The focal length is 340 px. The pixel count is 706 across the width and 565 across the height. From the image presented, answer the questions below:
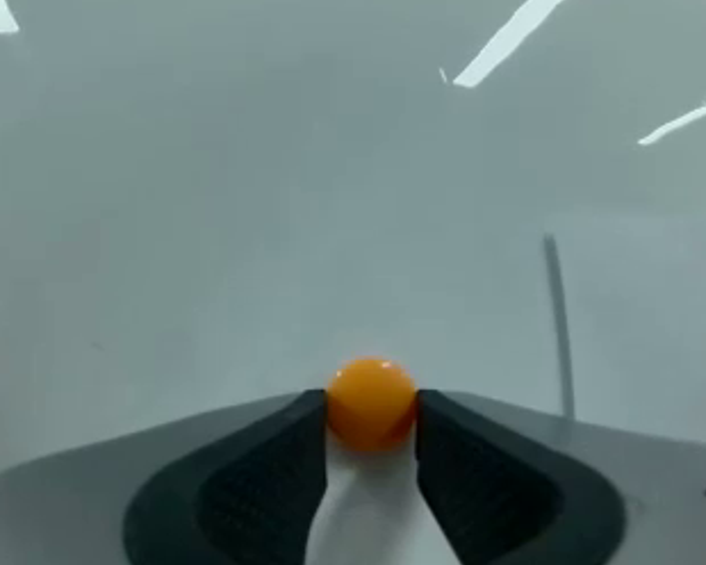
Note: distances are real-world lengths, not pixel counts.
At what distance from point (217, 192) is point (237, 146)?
0.021 meters

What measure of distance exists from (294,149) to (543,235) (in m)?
0.107

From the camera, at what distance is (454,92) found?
0.133 metres

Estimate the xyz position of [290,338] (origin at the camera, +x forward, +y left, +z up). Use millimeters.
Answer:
(125, 23, -20)

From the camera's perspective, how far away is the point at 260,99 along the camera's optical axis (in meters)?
0.133

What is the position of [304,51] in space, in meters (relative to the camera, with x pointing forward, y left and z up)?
(0.135, 0.024, 0.106)

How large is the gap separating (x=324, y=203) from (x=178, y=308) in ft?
0.224

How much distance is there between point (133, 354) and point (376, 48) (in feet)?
0.548

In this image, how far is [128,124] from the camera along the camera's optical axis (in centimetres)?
12.9

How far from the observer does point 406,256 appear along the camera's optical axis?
12.6 cm

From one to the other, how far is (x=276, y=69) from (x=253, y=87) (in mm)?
14

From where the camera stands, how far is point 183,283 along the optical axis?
125 millimetres

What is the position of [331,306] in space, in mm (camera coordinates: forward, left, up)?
(125, 8, -9)

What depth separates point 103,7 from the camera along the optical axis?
13.6 centimetres

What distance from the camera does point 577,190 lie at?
12.7 centimetres

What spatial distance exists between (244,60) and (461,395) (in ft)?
0.564

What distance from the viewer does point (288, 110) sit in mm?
132

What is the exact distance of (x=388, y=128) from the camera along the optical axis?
13.1 cm
